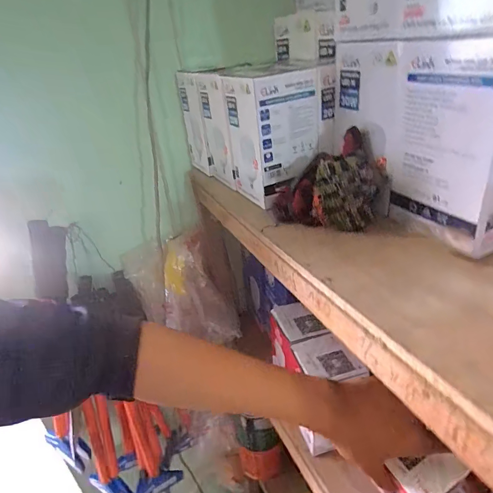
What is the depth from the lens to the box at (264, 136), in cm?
45.7
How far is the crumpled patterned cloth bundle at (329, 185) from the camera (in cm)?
40.2
